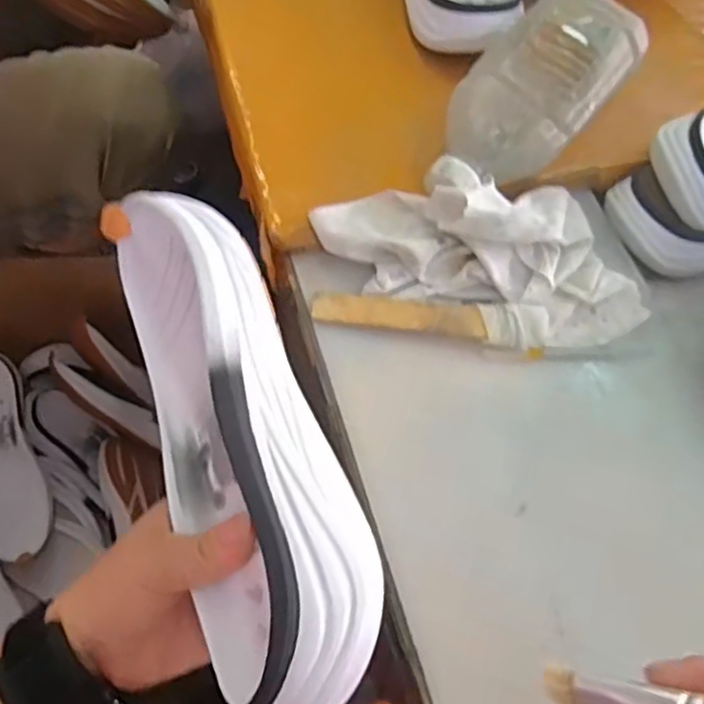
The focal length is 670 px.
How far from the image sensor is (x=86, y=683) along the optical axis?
29.8cm

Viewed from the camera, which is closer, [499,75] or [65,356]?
[499,75]

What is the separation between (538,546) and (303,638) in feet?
0.737

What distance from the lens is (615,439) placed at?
461mm

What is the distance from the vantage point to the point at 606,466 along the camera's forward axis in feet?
1.484

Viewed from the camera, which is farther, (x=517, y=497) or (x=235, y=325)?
(x=517, y=497)

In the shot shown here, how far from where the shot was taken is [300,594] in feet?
0.776

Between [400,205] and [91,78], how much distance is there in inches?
12.36

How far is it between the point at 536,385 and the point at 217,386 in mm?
263

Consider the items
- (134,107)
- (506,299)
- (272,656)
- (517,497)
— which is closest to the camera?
(272,656)

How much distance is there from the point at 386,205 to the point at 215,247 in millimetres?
198

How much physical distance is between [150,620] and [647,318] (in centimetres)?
39.2

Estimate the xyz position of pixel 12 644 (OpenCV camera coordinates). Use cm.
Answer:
(-15.2, 13.1, 29.4)

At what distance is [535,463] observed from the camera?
441 mm

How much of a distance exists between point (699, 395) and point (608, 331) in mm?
77

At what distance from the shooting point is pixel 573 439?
0.454 metres

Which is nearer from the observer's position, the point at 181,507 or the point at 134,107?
the point at 181,507

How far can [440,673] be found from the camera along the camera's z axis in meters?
0.393

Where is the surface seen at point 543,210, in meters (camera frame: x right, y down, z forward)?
(0.137, -0.102, 0.487)

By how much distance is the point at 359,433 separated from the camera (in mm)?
437

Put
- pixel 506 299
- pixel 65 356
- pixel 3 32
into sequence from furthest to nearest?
pixel 65 356 → pixel 3 32 → pixel 506 299

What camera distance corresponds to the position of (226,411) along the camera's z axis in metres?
0.265

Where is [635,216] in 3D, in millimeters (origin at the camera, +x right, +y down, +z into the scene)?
(219, -106, 534)
